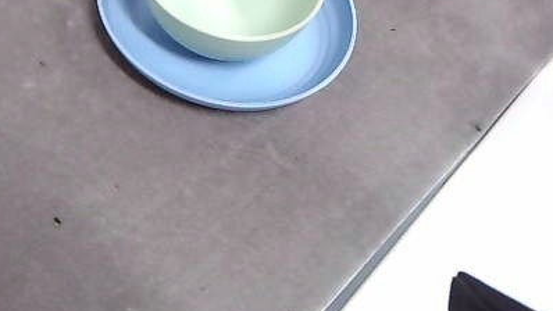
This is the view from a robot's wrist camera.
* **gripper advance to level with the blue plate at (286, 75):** 0.36 metres
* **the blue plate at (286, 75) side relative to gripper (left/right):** right
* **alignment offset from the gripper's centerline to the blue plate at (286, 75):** right by 0.05 metres, down by 0.05 metres
